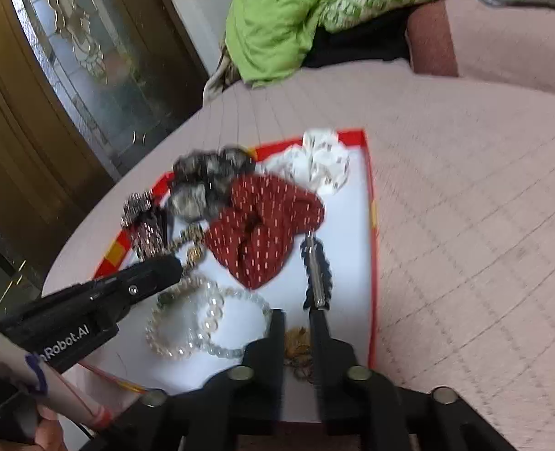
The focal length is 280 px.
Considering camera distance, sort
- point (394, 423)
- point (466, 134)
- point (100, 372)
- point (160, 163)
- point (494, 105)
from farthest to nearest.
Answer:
1. point (160, 163)
2. point (494, 105)
3. point (466, 134)
4. point (100, 372)
5. point (394, 423)

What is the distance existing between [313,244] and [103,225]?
395 millimetres

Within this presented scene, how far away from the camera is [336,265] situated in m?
0.184

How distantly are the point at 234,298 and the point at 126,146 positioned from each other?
92.9 cm

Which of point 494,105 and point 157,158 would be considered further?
point 157,158

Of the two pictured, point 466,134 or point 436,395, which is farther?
point 466,134

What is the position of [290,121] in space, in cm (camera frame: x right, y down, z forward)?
(1.8, -16.2, 41.8)

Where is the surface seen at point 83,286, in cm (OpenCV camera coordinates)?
(-12.7, 3.7, 14.9)

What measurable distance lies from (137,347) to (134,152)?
91.3 cm

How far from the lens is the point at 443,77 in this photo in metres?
0.408

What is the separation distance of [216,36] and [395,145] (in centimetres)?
110.2

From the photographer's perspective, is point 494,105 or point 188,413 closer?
point 188,413

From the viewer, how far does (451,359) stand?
115mm

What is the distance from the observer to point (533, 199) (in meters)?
0.161

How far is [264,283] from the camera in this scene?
0.188m

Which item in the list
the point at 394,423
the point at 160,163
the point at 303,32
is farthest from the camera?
the point at 303,32

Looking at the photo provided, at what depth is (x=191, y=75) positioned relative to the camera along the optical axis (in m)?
1.020

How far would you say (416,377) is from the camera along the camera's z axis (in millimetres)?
116

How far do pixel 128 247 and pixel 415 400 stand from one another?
31.0 cm

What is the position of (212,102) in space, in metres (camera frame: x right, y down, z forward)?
(-0.176, -0.330, 0.693)

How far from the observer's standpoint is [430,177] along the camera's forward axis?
8.81 inches

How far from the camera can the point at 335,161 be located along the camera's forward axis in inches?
9.17
